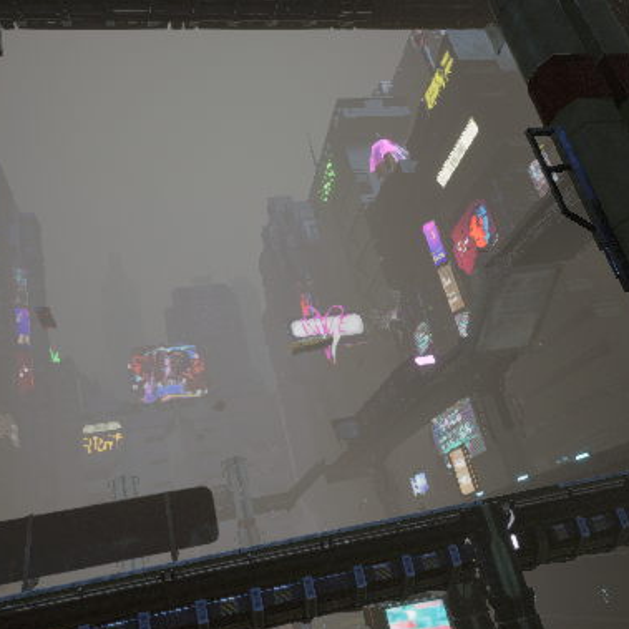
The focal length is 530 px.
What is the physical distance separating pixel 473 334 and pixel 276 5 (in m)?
26.5

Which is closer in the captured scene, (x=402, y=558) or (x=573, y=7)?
(x=573, y=7)

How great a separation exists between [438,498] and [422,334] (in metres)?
26.8

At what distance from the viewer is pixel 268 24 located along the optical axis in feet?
63.5

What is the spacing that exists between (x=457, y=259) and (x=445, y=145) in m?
13.4

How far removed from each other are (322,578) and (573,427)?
3707 centimetres

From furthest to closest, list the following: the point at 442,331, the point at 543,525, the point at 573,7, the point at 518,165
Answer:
the point at 442,331, the point at 518,165, the point at 543,525, the point at 573,7

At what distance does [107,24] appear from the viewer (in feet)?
57.9

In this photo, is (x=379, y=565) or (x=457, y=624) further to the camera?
(x=457, y=624)

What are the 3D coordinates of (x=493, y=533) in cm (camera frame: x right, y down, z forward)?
(487, 609, 1414)

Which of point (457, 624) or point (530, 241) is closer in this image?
point (457, 624)

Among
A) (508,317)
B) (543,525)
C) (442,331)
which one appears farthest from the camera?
(442,331)

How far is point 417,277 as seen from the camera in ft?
224

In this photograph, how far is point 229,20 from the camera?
1868cm

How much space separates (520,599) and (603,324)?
33.4 meters

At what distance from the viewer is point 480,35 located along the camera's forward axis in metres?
58.4

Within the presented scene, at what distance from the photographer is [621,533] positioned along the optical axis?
14.9m

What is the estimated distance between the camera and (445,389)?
44.7m

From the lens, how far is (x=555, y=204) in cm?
3050

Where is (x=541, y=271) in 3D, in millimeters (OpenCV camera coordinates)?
(14672, -2331, 36886)

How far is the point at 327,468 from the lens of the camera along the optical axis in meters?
70.9

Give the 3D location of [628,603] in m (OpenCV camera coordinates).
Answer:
(15.60, 14.58, 25.76)

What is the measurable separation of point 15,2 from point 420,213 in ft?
175
